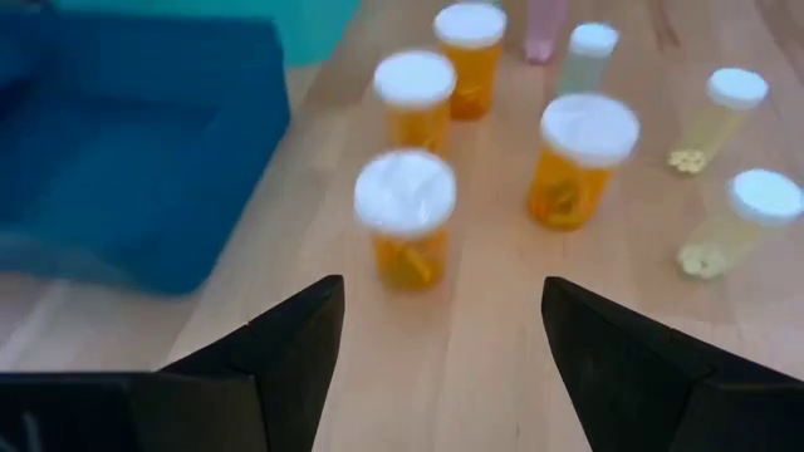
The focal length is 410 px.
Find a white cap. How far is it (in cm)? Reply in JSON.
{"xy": [591, 124], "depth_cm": 20.2}
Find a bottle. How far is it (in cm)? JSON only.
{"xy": [738, 86], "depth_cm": 21.9}
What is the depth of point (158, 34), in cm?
29.3
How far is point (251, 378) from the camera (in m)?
0.061
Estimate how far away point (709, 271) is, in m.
0.213
